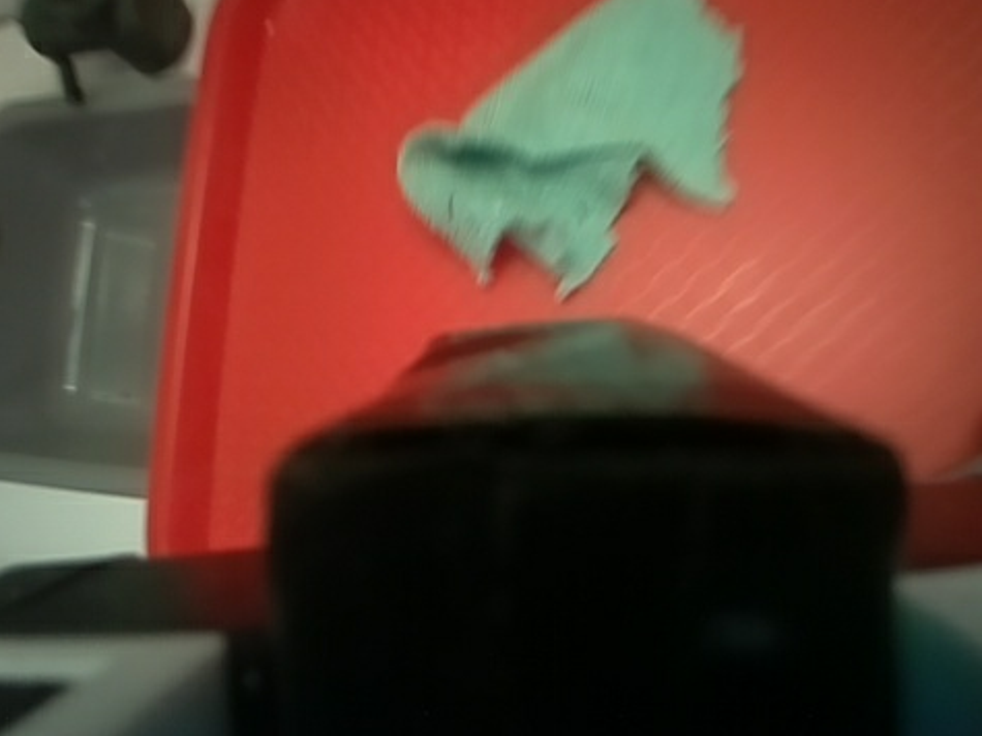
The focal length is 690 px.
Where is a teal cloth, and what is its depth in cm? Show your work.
Location: (621, 100)
Endpoints: (455, 249), (738, 48)
Apparent size = sqrt((738 - 455)**2 + (249 - 48)**2) = 347 px
Actual size ~ 13.0 cm
Depth = focal length * actual size / apparent size = 690 * 13.0 / 347 = 25.9 cm
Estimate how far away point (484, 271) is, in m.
0.260
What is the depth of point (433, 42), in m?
0.280
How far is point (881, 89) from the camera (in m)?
0.239
